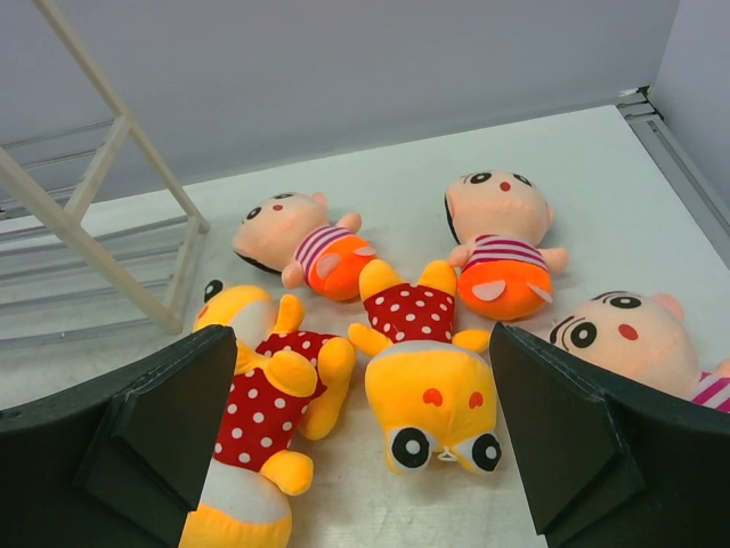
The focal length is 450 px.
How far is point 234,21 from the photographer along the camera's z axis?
58.0 centimetres

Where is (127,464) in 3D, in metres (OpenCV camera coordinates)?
(-0.046, 0.038, 0.087)

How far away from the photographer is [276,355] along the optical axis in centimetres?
36.0

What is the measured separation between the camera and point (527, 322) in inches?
17.92

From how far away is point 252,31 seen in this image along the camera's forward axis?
59.1 centimetres

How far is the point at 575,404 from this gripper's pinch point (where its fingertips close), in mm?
75

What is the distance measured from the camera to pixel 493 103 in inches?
26.97

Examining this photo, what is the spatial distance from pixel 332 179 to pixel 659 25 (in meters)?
0.493

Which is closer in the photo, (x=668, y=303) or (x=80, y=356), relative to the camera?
(x=668, y=303)

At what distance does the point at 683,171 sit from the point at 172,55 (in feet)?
2.261

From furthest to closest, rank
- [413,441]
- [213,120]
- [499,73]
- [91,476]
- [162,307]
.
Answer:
[213,120], [499,73], [162,307], [413,441], [91,476]

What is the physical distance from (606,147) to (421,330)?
0.392 m

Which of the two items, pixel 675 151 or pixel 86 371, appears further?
pixel 675 151

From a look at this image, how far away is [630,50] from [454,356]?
559 mm

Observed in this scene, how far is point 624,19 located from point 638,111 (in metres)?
0.126

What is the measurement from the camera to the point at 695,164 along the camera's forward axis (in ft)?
1.849

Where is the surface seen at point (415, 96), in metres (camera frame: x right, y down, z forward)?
(0.080, -0.264, 0.672)

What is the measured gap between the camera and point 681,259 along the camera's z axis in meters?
0.463

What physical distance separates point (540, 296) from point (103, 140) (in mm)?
477

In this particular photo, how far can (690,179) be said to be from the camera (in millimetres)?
549

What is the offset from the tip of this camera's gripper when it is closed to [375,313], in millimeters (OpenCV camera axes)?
(16, 21, 283)

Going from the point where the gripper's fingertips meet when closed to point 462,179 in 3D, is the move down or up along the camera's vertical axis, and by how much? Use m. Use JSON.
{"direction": "up", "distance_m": 0.119}

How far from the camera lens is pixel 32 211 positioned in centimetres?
38.2

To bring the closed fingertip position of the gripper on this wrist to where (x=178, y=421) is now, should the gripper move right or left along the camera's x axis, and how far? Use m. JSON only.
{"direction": "left", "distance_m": 0.043}

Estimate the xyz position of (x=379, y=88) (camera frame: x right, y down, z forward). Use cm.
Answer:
(2.5, -27.1, 66.1)

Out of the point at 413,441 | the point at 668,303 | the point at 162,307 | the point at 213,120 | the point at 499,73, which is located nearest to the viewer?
the point at 413,441

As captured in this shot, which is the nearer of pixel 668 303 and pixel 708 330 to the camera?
pixel 668 303
